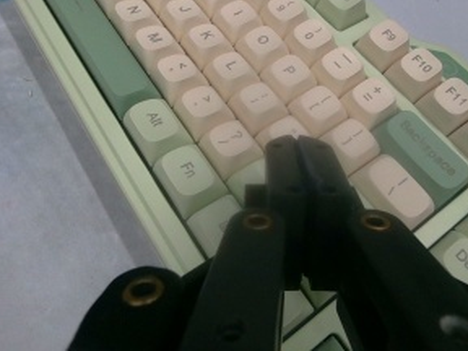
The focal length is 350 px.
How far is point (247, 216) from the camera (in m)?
0.072
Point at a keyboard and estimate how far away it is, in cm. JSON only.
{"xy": [215, 56], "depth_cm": 14.4}
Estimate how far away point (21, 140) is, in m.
0.146
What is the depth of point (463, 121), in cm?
13.9
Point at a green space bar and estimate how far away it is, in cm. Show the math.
Pixel: (116, 72)
Edge pixels: (72, 42), (107, 19)
Size in the image = sqrt((107 - 72)^2 + (42 - 19)^2) = 42 px
True size ≈ 1.7 cm
Distance from the camera = focal length * true size / size in the image = 350 * 1.7 / 42 = 14.2 cm
